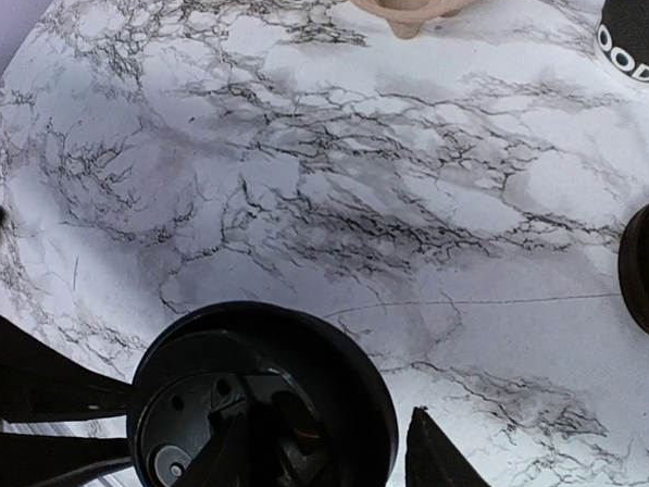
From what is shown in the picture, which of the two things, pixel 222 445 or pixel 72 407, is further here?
pixel 72 407

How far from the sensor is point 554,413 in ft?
0.57

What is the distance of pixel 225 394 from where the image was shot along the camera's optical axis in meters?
0.09

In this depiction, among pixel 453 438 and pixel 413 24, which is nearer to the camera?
pixel 453 438

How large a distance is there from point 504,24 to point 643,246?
7.36 inches

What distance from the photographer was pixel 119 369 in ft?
0.78

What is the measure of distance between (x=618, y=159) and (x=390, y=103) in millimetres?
162

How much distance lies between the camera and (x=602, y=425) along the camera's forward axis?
164mm

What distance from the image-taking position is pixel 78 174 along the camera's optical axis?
287 mm

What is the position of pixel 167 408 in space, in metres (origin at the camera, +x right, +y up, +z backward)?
(-0.046, -0.049, -0.097)

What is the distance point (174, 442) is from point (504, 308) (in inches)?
7.04

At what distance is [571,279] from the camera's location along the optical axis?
188mm

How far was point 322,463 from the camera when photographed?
0.272 feet

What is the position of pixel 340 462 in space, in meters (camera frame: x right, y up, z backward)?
(0.004, -0.055, -0.083)

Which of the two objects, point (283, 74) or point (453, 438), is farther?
point (283, 74)

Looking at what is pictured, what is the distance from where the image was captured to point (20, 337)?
0.10 m

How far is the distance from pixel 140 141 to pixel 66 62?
8.42 inches

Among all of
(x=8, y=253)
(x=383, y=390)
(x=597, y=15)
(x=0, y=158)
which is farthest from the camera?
(x=0, y=158)

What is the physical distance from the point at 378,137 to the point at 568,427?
215mm

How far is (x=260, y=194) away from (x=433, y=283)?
0.400 ft

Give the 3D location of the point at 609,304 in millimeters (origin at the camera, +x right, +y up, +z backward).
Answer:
(171, -37, -179)

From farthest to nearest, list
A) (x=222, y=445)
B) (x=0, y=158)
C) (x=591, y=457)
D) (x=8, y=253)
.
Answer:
1. (x=0, y=158)
2. (x=8, y=253)
3. (x=591, y=457)
4. (x=222, y=445)

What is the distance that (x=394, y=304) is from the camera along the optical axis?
20.9 centimetres
